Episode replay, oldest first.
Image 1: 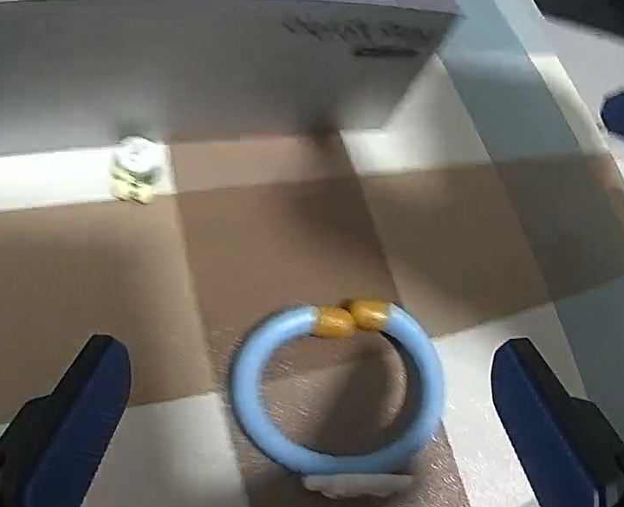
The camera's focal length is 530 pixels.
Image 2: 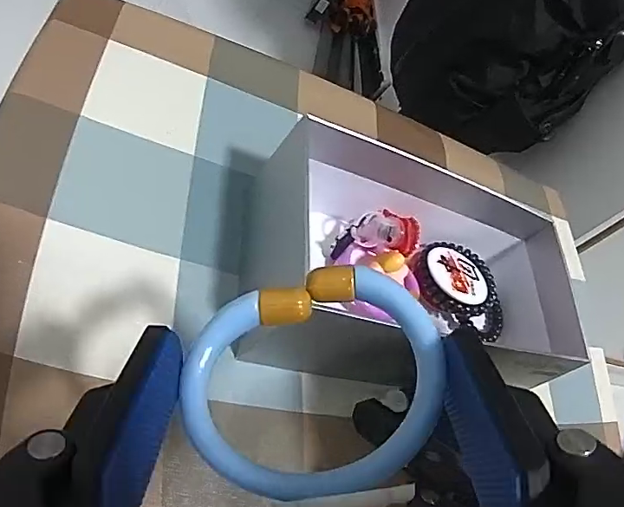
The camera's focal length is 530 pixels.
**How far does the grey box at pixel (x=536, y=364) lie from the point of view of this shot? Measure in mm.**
~251 mm

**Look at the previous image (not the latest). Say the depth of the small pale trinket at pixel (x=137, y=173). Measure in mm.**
~149 mm

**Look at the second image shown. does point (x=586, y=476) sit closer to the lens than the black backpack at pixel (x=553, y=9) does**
Yes

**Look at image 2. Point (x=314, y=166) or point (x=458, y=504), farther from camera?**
Point (x=314, y=166)

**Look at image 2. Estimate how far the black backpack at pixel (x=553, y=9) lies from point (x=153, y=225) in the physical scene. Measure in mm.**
~451 mm

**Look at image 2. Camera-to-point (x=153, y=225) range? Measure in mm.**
~235 mm

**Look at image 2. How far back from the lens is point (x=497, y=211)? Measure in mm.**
~298 mm

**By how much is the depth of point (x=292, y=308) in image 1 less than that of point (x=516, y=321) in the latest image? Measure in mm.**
158 mm

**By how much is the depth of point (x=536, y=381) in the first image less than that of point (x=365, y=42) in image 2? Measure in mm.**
1032 mm

